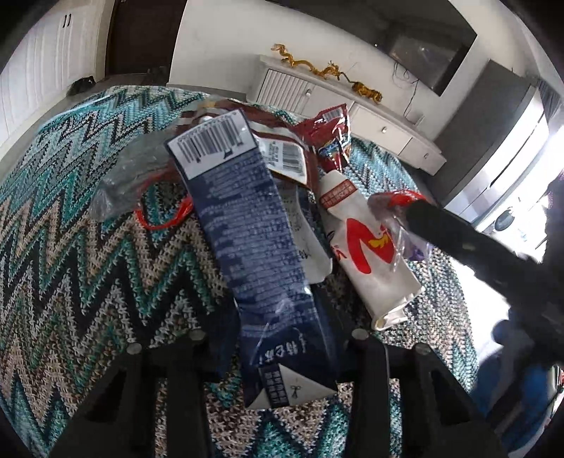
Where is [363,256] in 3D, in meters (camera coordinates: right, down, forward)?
(0.064, 0.014, 0.153)

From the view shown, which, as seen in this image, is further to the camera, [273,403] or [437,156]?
[437,156]

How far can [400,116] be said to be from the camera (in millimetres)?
1428

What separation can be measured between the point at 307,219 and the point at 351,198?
0.05 meters

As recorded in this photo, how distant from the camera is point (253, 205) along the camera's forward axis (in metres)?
0.09

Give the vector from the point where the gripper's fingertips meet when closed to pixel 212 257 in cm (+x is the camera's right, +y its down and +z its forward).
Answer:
(-4.3, -2.2, 0.6)

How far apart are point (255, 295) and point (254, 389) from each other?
0.130 feet

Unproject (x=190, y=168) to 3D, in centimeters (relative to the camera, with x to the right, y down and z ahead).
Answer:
(-3.7, -2.9, 8.1)

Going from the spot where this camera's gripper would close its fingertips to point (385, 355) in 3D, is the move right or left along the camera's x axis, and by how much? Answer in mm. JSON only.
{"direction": "right", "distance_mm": 38}

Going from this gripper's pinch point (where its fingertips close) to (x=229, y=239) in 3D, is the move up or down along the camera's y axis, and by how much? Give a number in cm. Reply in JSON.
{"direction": "up", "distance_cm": 3.4}

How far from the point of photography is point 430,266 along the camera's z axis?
220 millimetres

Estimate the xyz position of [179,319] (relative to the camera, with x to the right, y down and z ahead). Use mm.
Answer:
(-56, 46, 107)

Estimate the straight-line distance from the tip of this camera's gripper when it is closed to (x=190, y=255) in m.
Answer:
0.06

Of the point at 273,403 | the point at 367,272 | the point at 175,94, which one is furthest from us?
the point at 175,94

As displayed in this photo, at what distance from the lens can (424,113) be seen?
1417 mm

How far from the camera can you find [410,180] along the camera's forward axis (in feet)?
1.14

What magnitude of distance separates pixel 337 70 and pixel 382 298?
1528 millimetres

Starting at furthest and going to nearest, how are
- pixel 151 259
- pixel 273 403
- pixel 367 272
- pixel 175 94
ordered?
pixel 175 94 > pixel 367 272 > pixel 151 259 > pixel 273 403

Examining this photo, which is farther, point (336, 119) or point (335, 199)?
point (336, 119)

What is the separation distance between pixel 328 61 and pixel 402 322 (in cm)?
158.0

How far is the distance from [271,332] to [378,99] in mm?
1706

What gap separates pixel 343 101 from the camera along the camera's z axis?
1.13m

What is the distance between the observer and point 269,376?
7.1 centimetres

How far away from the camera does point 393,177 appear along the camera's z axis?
1.039 feet

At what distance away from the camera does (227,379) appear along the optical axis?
9.7cm

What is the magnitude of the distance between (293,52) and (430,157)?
56.65 inches

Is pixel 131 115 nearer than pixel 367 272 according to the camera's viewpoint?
No
